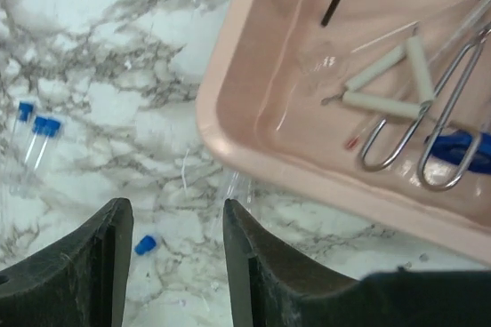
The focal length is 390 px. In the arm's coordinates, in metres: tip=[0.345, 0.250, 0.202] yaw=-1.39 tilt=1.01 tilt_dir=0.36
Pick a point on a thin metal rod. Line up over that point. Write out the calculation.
Thin metal rod: pixel (330, 11)
Going straight down, the gripper lands at: (244, 204)
Offset right in the image ≈ 0.074 m
Offset up in the image ≈ 0.148 m
Image right, in the arm's axes = (cos(yaw), sin(yaw)) = (cos(-1.39), sin(-1.39)) = (0.180, -0.984)
Image up, in the arm's axes = (-sin(yaw), cos(yaw)) = (0.984, 0.180)
Move = offset right * image right + offset up * image up = 0.074 * (0.180, -0.984) + 0.148 * (0.984, 0.180) = (0.159, -0.046) m
Goal = tip + move = (0.345, 0.250) + (0.159, -0.046) = (0.504, 0.204) m
Distance to move = sqrt(0.159^2 + (-0.046)^2) = 0.166 m
Lined up before moving (within 0.02 m)? 0.166 >= 0.02, so no
